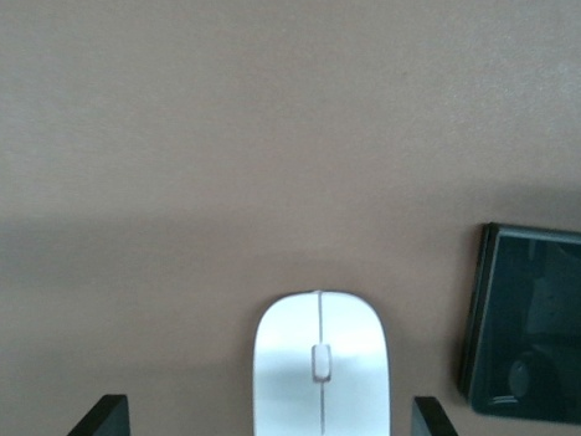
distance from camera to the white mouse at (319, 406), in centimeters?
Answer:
Around 19.3cm.
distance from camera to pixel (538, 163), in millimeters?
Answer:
About 206mm.
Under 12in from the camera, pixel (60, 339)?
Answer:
yes
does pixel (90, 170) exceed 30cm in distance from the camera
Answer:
no
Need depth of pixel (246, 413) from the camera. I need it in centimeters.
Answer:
The depth is 21.9cm.
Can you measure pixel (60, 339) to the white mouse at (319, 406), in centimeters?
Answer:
It comes to 12.1cm.
